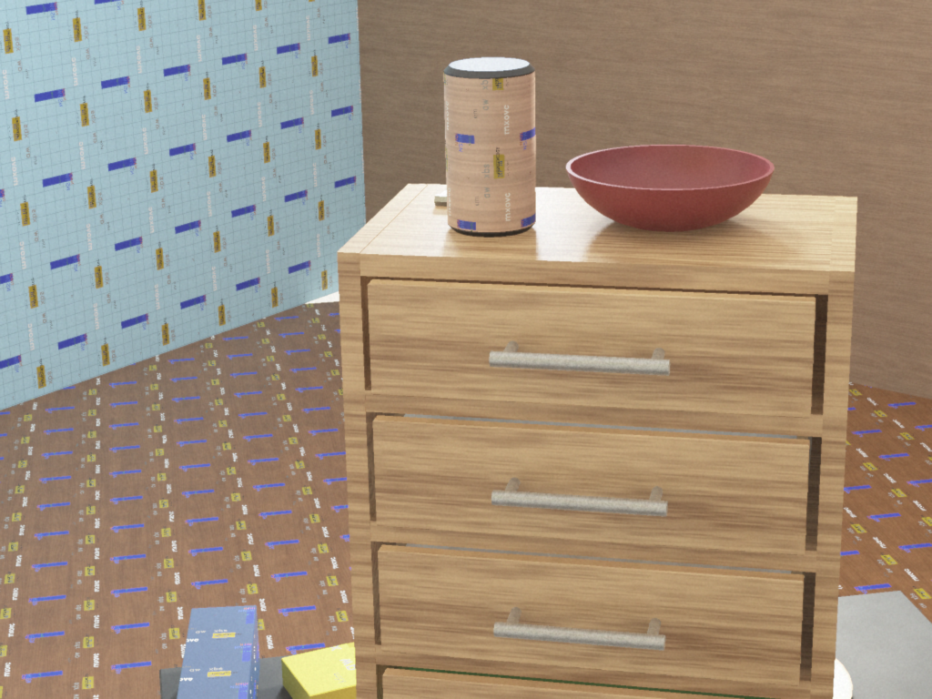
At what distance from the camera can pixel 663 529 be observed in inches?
51.07

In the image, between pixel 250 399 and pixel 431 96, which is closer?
pixel 250 399

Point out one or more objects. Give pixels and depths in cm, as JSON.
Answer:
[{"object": "box", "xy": [321, 673], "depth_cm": 174.9}, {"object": "can", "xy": [490, 146], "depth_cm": 130.2}]

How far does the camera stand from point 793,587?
129.0 cm

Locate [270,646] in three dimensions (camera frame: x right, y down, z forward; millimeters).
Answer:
(-416, 633, 3870)

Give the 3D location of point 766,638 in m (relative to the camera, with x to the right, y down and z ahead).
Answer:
(0.217, 0.208, 1.307)

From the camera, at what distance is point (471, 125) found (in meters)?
1.300

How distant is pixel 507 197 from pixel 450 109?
0.247ft

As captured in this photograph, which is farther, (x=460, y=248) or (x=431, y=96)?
(x=431, y=96)

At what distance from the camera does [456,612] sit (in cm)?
135.3

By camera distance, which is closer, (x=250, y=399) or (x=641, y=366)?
(x=641, y=366)

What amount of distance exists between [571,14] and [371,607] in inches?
176.39

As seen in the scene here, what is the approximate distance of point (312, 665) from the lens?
1765 mm

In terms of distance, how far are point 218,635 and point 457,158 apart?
64.2cm

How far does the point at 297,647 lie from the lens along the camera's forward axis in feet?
12.675

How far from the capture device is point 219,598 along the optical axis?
409.5 cm

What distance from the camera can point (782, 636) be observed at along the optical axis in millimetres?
1304

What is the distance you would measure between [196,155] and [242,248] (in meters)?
0.387
